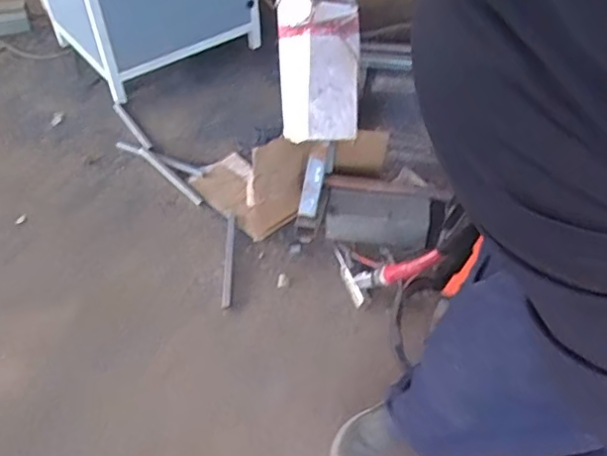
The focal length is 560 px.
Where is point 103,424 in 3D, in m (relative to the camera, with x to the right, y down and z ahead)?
(-0.528, 0.520, 1.458)

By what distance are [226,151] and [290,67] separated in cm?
65.0

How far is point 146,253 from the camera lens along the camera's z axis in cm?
186.5

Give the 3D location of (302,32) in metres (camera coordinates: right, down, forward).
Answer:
(-0.004, -0.600, 1.725)

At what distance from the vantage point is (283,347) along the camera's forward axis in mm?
1645

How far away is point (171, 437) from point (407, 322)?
0.692m

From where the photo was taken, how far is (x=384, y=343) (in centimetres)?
162.2

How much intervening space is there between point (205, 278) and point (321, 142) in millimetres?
574

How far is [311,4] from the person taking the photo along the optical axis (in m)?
1.684

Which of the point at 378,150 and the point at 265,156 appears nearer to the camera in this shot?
the point at 265,156

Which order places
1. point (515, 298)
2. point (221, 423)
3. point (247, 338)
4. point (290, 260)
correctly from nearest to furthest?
point (515, 298), point (221, 423), point (247, 338), point (290, 260)

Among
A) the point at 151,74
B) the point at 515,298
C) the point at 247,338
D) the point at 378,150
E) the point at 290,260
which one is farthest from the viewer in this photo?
the point at 151,74

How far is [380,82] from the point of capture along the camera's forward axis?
8.869 ft

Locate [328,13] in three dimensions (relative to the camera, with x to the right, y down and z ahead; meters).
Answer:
(0.074, -0.651, 1.713)

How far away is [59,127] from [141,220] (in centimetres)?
71.7

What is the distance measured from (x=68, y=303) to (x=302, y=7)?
45.41 inches

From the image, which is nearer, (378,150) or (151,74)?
(378,150)

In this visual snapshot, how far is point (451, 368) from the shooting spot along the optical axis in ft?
2.270

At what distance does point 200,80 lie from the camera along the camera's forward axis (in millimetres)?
2683

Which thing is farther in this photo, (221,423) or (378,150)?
(378,150)

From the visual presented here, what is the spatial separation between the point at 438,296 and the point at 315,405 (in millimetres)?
480

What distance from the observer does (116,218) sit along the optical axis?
6.506 feet

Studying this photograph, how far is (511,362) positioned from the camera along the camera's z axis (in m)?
0.613
